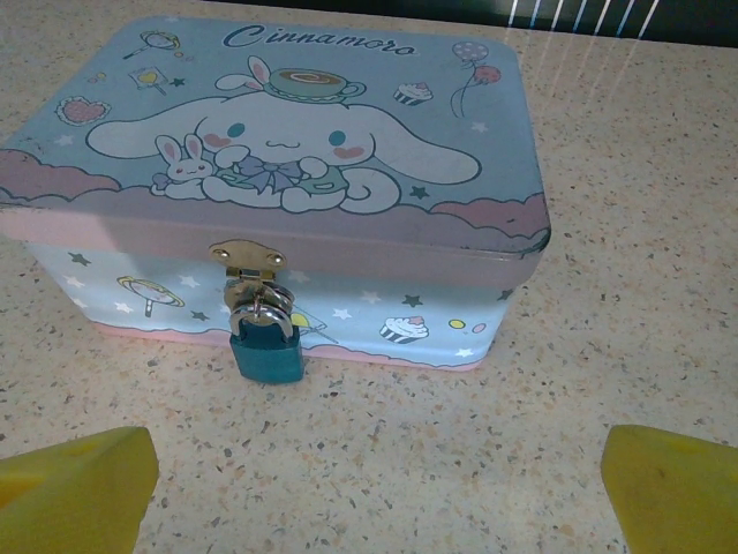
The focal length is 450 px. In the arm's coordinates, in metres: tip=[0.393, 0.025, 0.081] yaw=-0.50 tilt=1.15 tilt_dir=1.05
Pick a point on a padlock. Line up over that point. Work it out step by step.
Padlock: at (268, 350)
Spot straight below the gripper: (367, 524)
Gap right in the image ≈ -0.035 m
Gap up in the image ≈ 0.050 m
Image right, in the arm's axes = (cos(yaw), sin(yaw)) = (cos(-0.50), sin(-0.50)) = (0.878, -0.479)
Image up, in the arm's axes = (-sin(yaw), cos(yaw)) = (0.479, 0.878)
Move = gap right × image right + gap up × image up = -0.035 × (0.878, -0.479) + 0.050 × (0.479, 0.878) = (-0.007, 0.061) m
New position = tip + move = (0.393, 0.025) + (-0.007, 0.061) = (0.386, 0.086) m
Length of the move = √((-0.007)² + 0.061²) = 0.061 m
Lined up before moving (within 0.02 m)? 0.061 ≥ 0.02, so no
